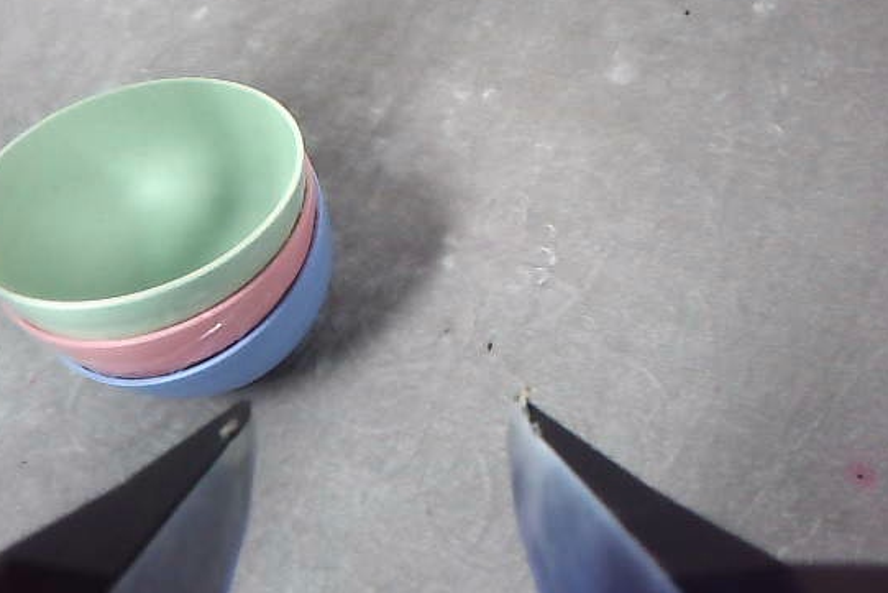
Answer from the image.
What is the separation between the fingertips and the green bowl near (x=150, y=196)? I need it in inches. Leave out the unit. 11.9
how far r the fingers from the blue bowl near (x=278, y=335)
I need it in inches. Leave out the unit. 7.9
